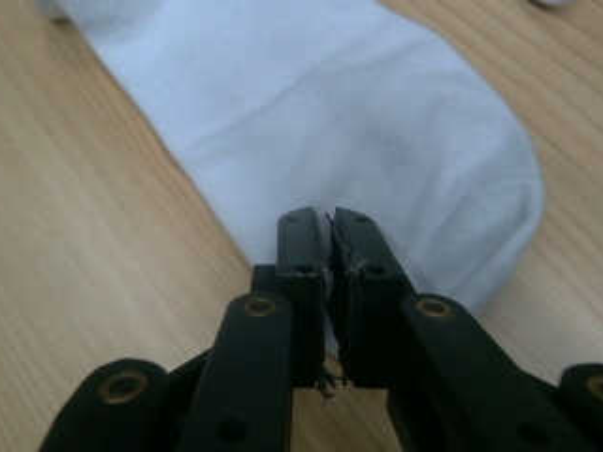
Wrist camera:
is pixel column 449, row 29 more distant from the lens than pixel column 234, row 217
Yep
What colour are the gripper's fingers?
Black.
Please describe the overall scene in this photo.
A pale, sock-like piece of fabric lies on a light wooden surface with a visible grain. The dark jaws of a gripper extend from the bottom of the view over the fabric. Small parts of other objects are visible at the top edge.
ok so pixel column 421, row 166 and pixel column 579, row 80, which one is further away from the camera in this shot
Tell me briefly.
Pixel column 579, row 80.
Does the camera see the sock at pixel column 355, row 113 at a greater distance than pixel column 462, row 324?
Yep
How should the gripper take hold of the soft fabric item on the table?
Pinch a fold of fabric gently.
